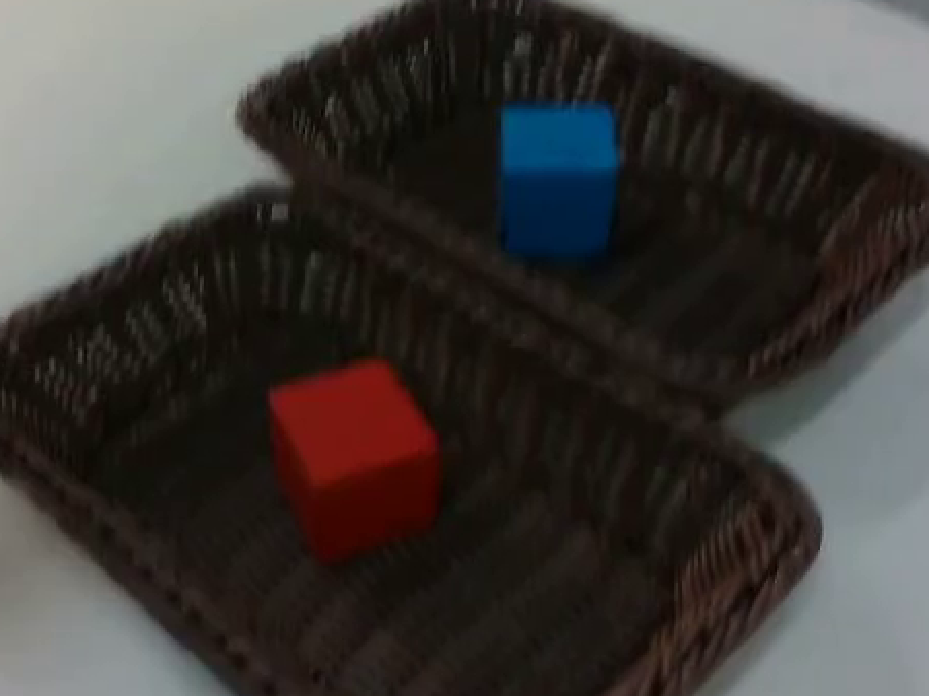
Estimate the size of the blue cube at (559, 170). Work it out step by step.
Real span ~ 7.0 cm
Endpoints: (559, 103), (559, 260)
Span in pixels = 260 - 103 = 157 px
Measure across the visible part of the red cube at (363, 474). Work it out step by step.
Real span ~ 6.8 cm
Endpoints: (326, 372), (388, 539)
Span in pixels = sqrt((388 - 326)**2 + (539 - 372)**2) = 178 px
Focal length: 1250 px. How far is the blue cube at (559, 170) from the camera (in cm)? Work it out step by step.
Depth = focal length * real span / span in pixels = 1250 * 7.0 / 157 = 55.7 cm
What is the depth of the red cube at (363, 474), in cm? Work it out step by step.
Depth = focal length * real span / span in pixels = 1250 * 6.8 / 178 = 47.8 cm
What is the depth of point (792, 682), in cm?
44.8
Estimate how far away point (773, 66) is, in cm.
71.9
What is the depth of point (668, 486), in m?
0.454
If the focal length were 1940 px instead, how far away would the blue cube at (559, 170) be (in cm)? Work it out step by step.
Depth = focal length * real span / span in pixels = 1940 * 7.0 / 157 = 86.5 cm
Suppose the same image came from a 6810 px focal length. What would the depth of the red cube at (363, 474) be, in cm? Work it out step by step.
Depth = focal length * real span / span in pixels = 6810 * 6.8 / 178 = 260.2 cm
